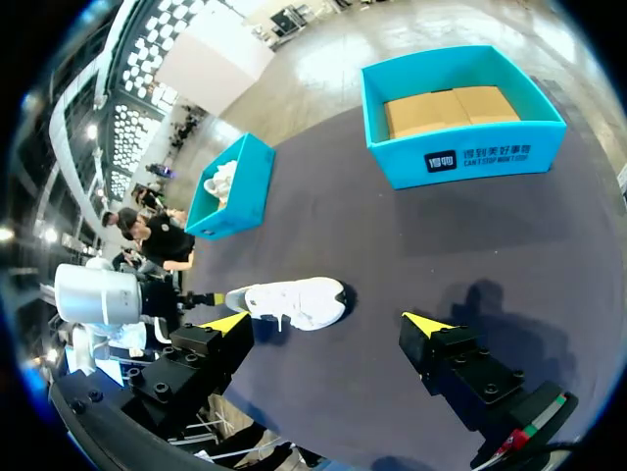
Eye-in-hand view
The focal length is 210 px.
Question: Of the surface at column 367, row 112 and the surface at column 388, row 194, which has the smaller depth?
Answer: surface at column 367, row 112

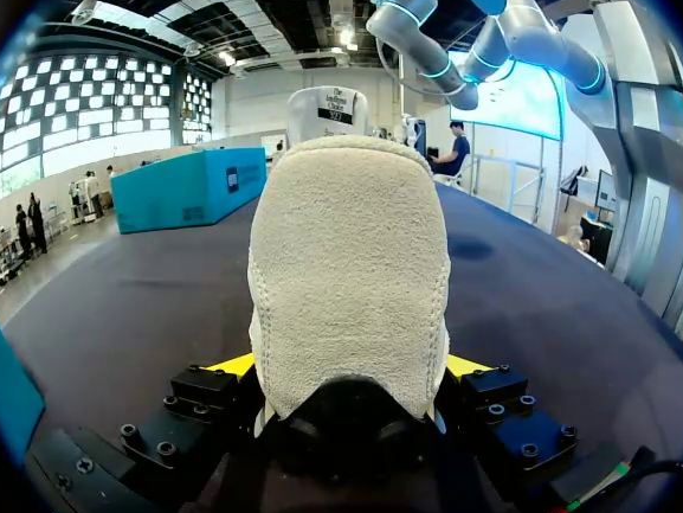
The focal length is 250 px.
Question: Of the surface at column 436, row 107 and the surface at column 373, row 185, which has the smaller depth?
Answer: surface at column 373, row 185

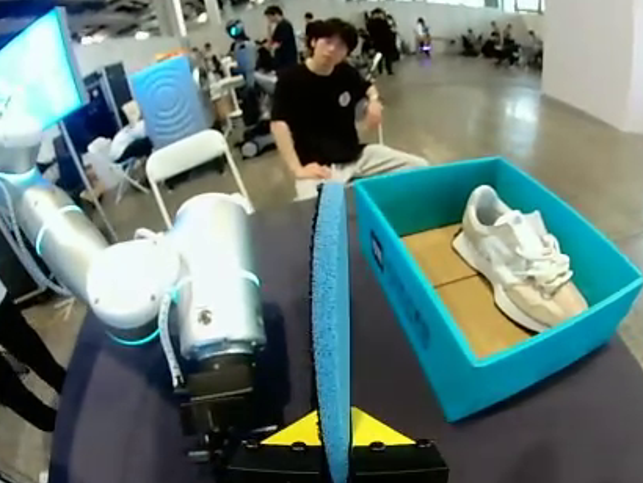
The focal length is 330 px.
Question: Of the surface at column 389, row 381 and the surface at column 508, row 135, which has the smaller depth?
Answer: surface at column 389, row 381

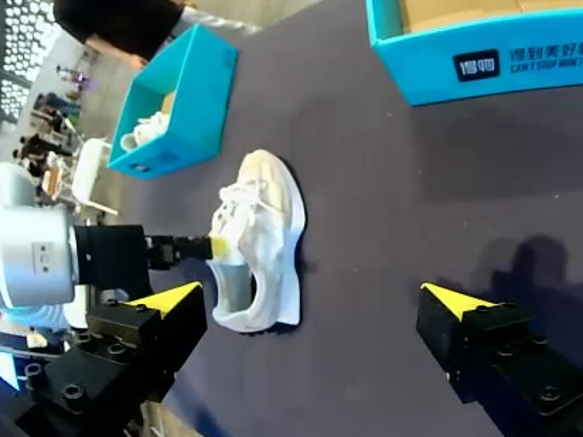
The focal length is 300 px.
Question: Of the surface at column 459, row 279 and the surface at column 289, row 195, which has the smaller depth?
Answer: surface at column 459, row 279

